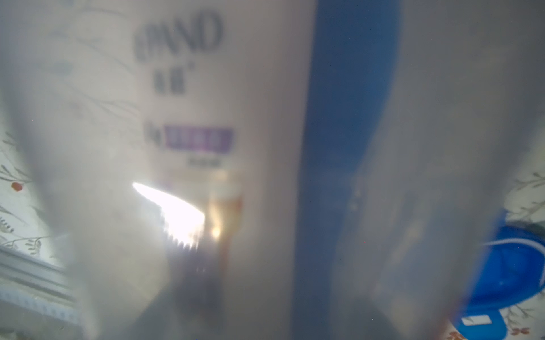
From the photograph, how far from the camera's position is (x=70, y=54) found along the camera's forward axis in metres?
0.10

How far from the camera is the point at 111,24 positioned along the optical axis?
0.09 m

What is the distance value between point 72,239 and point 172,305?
0.591 feet

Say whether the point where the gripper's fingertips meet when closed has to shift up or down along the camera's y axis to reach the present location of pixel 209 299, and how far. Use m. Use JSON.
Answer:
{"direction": "down", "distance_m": 0.065}

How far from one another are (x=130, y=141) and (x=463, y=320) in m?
0.29

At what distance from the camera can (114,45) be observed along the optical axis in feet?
0.32

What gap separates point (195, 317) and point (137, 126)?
0.343ft

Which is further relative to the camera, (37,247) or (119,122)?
(37,247)

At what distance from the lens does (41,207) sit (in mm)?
165

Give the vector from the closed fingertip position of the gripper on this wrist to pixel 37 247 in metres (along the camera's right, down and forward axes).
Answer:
(-0.225, 0.024, 0.094)

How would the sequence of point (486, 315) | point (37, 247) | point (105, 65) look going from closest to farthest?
point (105, 65), point (486, 315), point (37, 247)

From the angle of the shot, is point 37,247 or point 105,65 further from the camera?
point 37,247

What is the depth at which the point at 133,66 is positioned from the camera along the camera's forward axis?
102 millimetres

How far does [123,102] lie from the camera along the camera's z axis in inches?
4.44

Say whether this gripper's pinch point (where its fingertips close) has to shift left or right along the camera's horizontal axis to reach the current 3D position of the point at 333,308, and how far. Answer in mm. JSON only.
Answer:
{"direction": "right", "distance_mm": 24}

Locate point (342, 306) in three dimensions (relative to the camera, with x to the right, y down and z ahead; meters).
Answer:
(0.067, 0.112, 0.163)

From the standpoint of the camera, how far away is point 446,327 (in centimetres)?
16.8

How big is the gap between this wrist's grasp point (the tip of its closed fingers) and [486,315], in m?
0.20

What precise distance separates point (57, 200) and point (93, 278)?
8.8 cm

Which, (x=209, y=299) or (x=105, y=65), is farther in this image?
(x=209, y=299)

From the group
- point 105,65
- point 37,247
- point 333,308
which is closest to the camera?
point 333,308

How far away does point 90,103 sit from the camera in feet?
0.38

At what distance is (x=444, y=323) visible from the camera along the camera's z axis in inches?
6.53

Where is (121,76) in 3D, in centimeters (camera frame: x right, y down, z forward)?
(-7.9, -4.7, 10.6)

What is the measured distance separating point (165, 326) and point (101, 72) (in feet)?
0.40

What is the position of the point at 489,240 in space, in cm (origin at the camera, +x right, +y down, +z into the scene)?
(15.6, 4.8, 13.2)

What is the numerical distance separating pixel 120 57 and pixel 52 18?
1.33 inches
